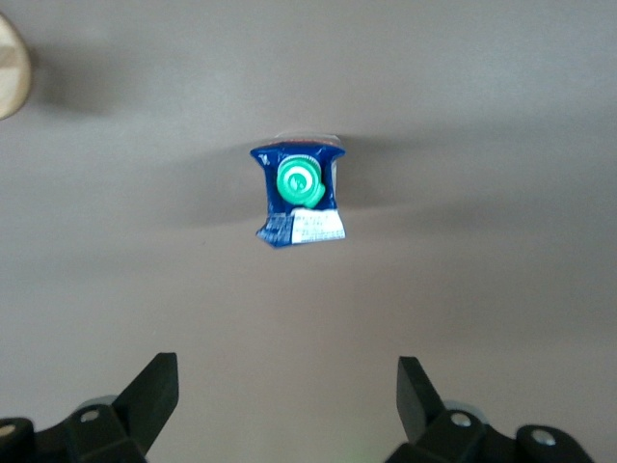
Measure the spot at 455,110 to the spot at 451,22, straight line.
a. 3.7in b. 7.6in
a
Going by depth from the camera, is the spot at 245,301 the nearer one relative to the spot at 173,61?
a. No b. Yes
a
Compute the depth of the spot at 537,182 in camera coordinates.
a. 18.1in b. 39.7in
a
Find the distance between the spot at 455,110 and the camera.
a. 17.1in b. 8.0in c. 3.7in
a
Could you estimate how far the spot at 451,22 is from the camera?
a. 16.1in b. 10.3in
a
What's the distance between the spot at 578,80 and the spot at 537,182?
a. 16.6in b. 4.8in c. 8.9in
b
